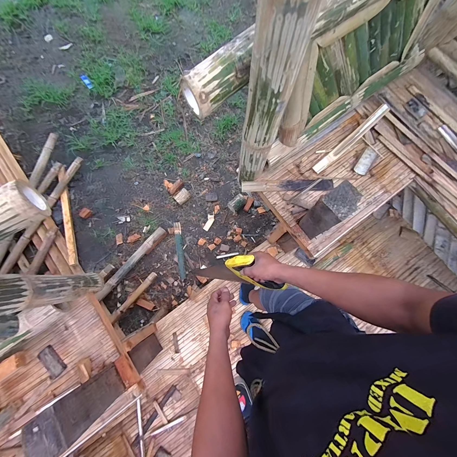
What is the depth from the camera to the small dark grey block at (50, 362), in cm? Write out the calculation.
Edges: (42, 349), (61, 374)
Physical size across the line of sight: about 11.7 cm
Size in the image = sqrt((61 - 42)^2 + (374 - 349)^2) = 31 px
Focal length: about 220 px
Depth = focal length * physical size / size in the image = 220 * 11.7 / 31 = 83.0 cm
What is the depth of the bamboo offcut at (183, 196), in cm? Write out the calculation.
Edges: (176, 202), (188, 191)
Physical size across the line of sight: about 13.6 cm
Size in the image = sqrt((188 - 176)^2 + (202 - 191)^2) = 16 px
Depth = focal length * physical size / size in the image = 220 * 13.6 / 16 = 187.0 cm
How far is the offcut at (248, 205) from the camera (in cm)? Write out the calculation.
Edges: (252, 197), (246, 212)
Physical size across the line of sight: about 12.6 cm
Size in the image = sqrt((252 - 246)^2 + (212 - 197)^2) = 16 px
Depth = focal length * physical size / size in the image = 220 * 12.6 / 16 = 173.2 cm
